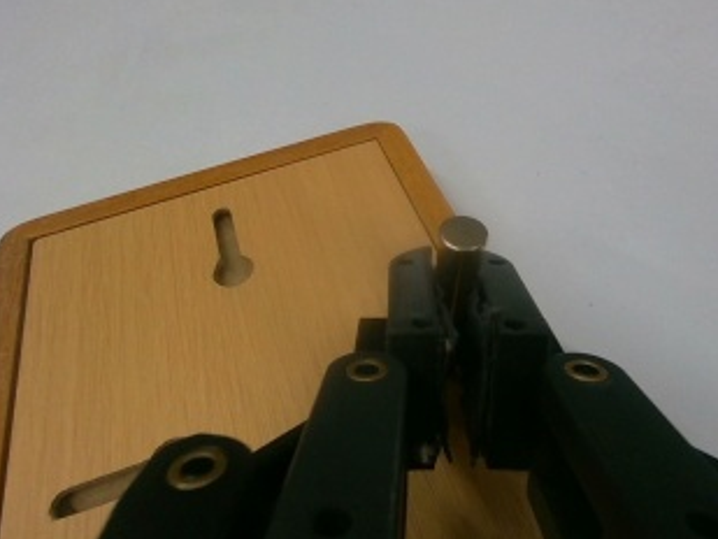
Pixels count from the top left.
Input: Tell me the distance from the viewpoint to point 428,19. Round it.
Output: 24 centimetres
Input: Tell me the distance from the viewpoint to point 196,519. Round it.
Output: 5 centimetres
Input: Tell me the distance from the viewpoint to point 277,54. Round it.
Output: 23 centimetres
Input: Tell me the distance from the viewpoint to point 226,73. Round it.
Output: 23 centimetres
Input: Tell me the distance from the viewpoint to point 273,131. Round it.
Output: 20 centimetres
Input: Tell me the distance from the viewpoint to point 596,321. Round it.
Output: 13 centimetres
